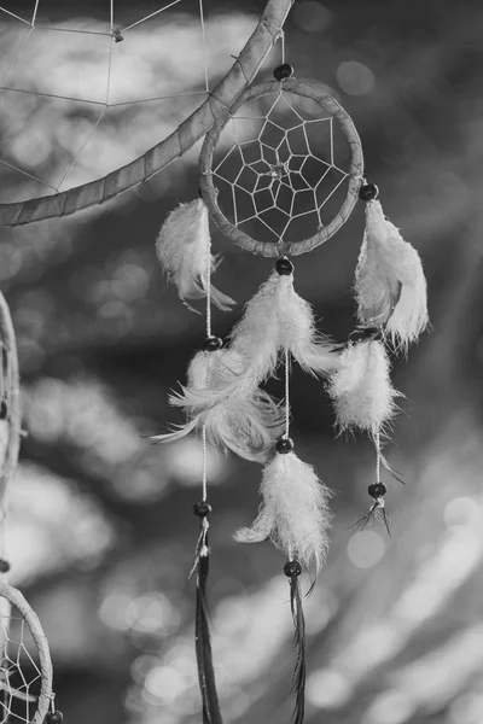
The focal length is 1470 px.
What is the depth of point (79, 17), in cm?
65.8
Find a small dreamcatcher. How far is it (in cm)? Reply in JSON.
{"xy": [221, 396], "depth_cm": 53.7}
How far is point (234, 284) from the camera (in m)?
0.67
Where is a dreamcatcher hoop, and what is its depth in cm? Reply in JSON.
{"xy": [351, 173], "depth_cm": 53.1}
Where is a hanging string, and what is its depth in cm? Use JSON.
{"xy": [286, 393], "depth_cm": 54.6}
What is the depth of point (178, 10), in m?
0.67
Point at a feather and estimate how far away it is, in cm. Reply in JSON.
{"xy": [390, 280], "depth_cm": 52.0}
